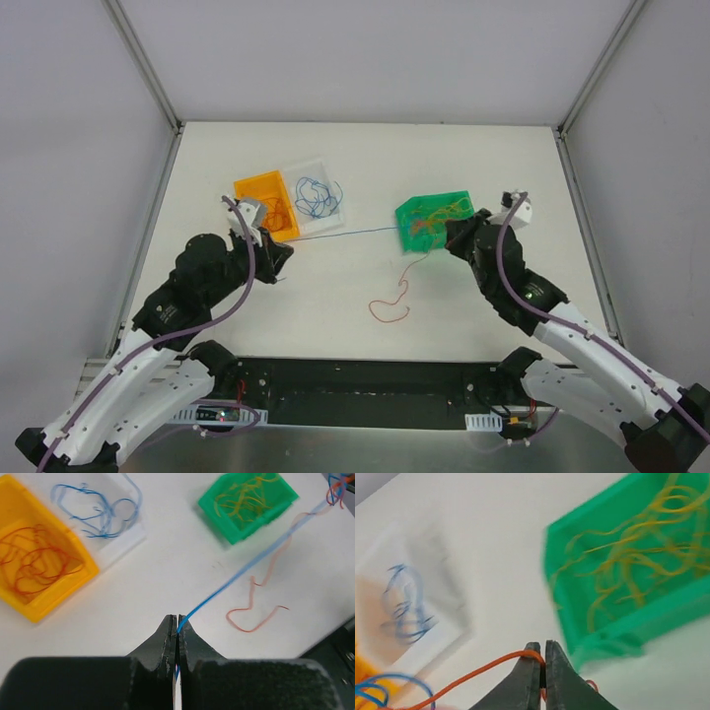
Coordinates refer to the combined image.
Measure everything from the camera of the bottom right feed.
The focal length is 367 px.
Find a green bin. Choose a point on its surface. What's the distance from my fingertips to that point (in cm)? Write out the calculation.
Where the fingertips would meet: pixel (543, 649), depth ≈ 14.9 cm
Green bin: pixel (671, 606), depth ≈ 24.6 cm
Ahead = object depth - fingertip depth = 24.6 - 14.9 = 9.7 cm
Right of the fingertips ≈ 8.5 cm
Down from the fingertips ≈ -1.7 cm
Total distance = sqrt(ahead^2 + right^2 + down^2) = sqrt(9.7^2 + 8.5^2 + (-1.7)^2) = 13.0 cm
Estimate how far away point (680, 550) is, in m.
0.31
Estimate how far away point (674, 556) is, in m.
0.32
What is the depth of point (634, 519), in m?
0.32
